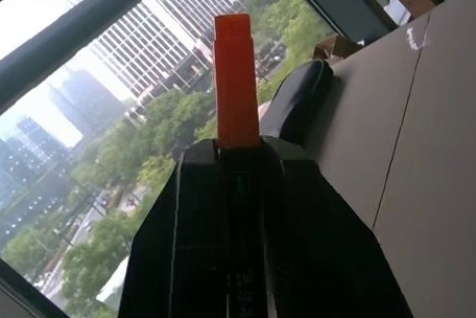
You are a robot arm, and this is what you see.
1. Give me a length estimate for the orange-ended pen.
3.2 cm.
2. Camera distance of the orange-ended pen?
9.4 cm.
